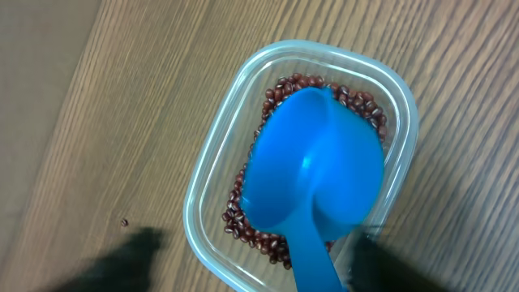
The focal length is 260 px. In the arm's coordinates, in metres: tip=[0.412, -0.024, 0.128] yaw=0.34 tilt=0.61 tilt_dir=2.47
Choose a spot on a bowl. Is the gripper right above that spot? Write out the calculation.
Bowl: pixel (298, 56)
Where the gripper would land: (314, 197)
Error right in the picture ≈ 0.000 m
Error up in the picture ≈ 0.099 m
Picture right, in the arm's axes = (cos(yaw), sin(yaw)) = (cos(0.34), sin(0.34)) = (0.943, 0.333)
Picture up, in the arm's axes = (-sin(yaw), cos(yaw)) = (-0.333, 0.943)
Move = error right · picture right + error up · picture up = 0.000 · (0.943, 0.333) + 0.099 · (-0.333, 0.943) = (-0.033, 0.093) m
New position = tip + move = (0.412, -0.024) + (-0.033, 0.093) = (0.379, 0.069) m
Length of the move = √((-0.033)² + 0.093²) = 0.099 m
Lined up (within 0.02 m)? 0.099 ≥ 0.02, so no
